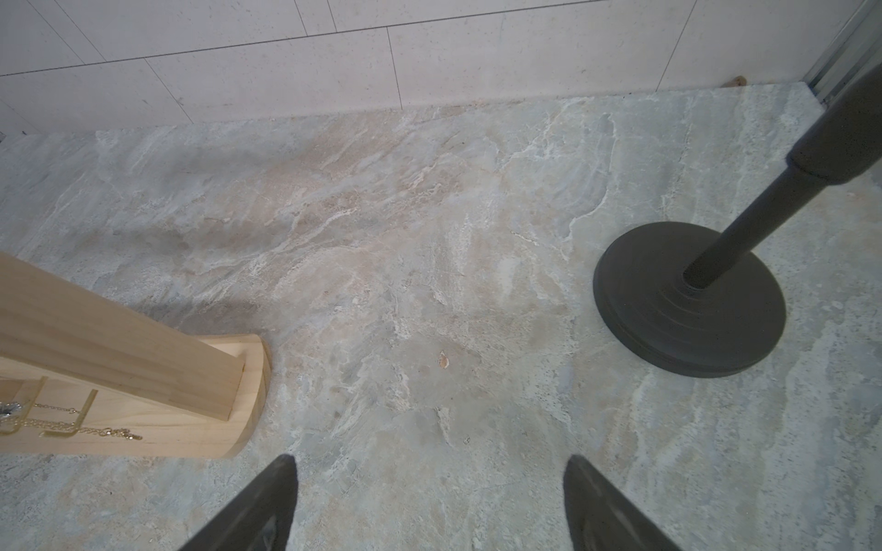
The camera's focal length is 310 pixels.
> How far is the jewelry display stand seen at [111, 385] in front of your fingers, counting only the gripper's forward direction? Measure in millimetres.
55
> How much left-right adjustment before the fingers are lined up with the jewelry display stand seen at [111, 385]? Measure in millimetres. Count left as positive.
159
